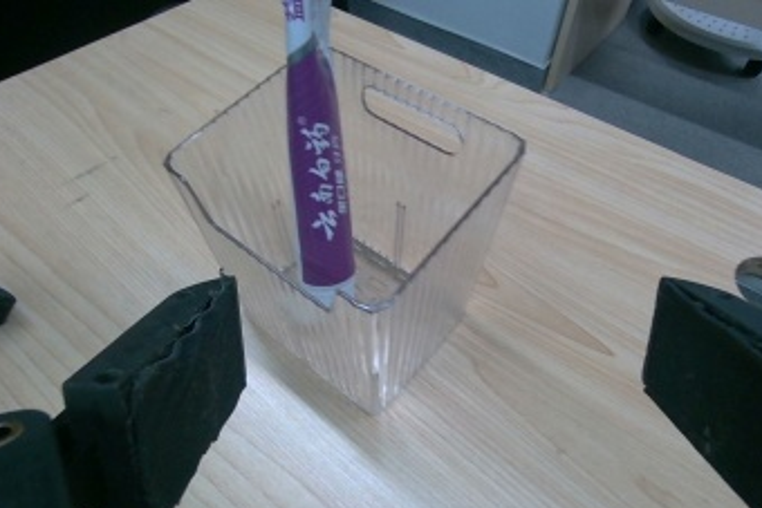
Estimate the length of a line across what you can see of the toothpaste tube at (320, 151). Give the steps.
Real span ≈ 2.2 cm
Opposite edges: (289, 155), (340, 150)
Span in pixels = √((340 − 289)² + (155 − 150)²) = 51 px
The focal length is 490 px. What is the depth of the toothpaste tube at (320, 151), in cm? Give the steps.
Depth = focal length × real span ÷ span in pixels = 490 × 2.2 ÷ 51 = 21.1 cm
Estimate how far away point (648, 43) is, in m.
1.61
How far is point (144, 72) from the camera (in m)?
0.40
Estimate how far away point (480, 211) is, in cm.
17.2
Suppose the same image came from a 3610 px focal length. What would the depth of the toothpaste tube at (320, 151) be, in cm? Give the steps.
Depth = focal length × real span ÷ span in pixels = 3610 × 2.2 ÷ 51 = 155.7 cm
